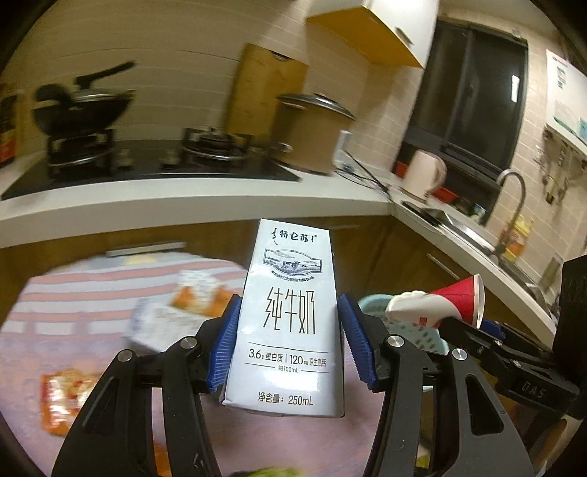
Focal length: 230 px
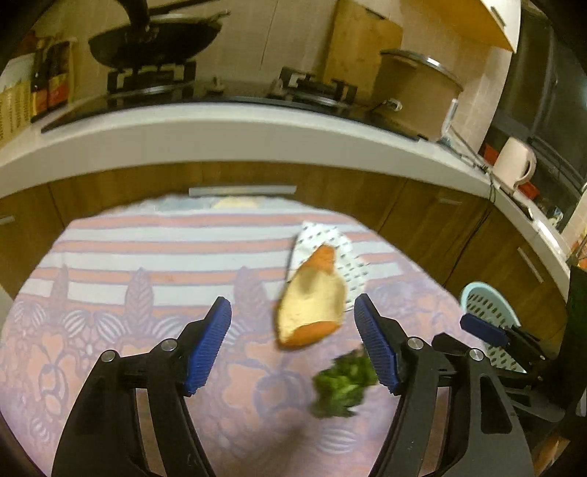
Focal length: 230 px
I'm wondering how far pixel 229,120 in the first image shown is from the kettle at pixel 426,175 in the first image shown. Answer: About 0.891 metres.
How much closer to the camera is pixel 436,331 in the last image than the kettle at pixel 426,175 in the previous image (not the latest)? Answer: 0.684 metres.
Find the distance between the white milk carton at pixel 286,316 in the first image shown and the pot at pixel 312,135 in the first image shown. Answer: About 0.613 metres.
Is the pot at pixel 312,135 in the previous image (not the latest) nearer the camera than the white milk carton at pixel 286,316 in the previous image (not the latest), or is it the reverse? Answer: The white milk carton.
